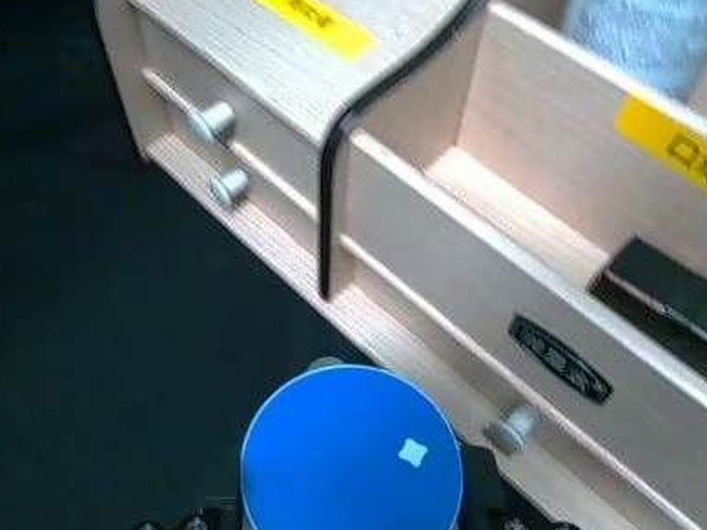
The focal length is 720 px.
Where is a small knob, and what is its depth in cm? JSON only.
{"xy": [210, 122], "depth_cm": 24.3}
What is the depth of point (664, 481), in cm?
18.1
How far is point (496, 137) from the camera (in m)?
0.237
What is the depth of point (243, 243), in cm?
28.5
